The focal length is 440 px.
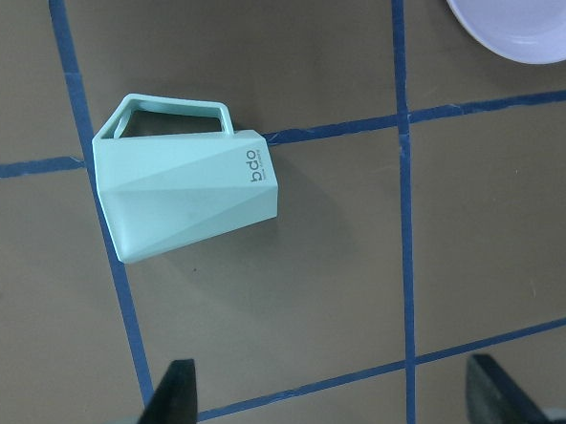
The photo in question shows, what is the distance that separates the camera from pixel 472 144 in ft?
1.256

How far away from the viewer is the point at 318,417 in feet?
1.407

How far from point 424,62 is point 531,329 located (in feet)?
0.998

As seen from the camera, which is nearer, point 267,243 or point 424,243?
point 267,243

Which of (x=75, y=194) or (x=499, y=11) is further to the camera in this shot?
(x=499, y=11)

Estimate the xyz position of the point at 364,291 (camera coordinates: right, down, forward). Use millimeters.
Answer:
(74, 72, 401)

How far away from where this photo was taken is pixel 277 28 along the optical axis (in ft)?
1.055

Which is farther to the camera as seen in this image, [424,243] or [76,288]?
[424,243]

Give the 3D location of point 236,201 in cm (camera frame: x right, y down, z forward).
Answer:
(-2.9, -0.7, 28.1)

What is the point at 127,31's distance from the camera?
301 mm

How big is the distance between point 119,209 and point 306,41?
18.2cm

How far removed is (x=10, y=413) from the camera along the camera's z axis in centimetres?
35.7

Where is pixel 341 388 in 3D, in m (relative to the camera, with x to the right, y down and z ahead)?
(0.056, 0.169, 0.426)

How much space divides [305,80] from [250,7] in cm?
6.4

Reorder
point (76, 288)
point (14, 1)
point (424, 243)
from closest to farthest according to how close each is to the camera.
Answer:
point (14, 1) < point (76, 288) < point (424, 243)

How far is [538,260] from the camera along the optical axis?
0.436 metres

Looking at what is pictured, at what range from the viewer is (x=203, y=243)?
1.163ft

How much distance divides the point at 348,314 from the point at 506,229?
0.171 meters

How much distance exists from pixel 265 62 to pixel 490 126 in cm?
20.5

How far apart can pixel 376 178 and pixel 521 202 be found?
15.3cm

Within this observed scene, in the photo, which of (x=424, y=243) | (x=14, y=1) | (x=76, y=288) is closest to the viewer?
(x=14, y=1)

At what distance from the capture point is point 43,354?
350 mm

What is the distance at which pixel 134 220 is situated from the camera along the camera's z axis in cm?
26.2
